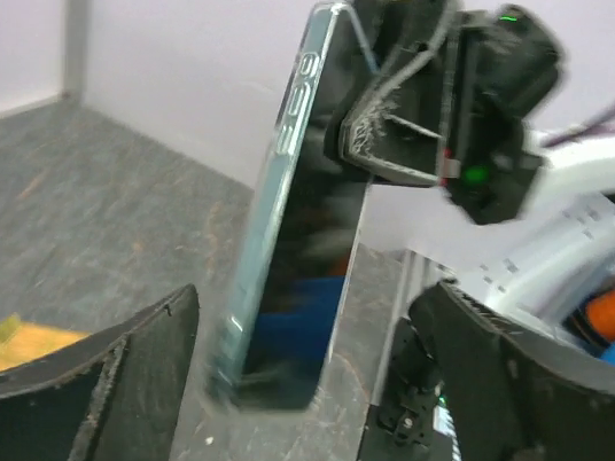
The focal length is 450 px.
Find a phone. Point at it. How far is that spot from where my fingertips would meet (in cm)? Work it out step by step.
Where the fingertips would meet: pixel (315, 296), depth: about 14.9 cm
Phone: pixel (274, 330), depth: about 15.1 cm
Forward = object depth - fingertip depth = 15.1 - 14.9 = 0.2 cm
Right of the fingertips: about -1.4 cm
Down from the fingertips: about 1.2 cm
Total distance = sqrt(forward^2 + right^2 + down^2) = sqrt(0.2^2 + (-1.4)^2 + 1.2^2) = 1.9 cm
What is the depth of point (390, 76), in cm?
19.8
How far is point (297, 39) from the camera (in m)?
0.729
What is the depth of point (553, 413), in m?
0.073
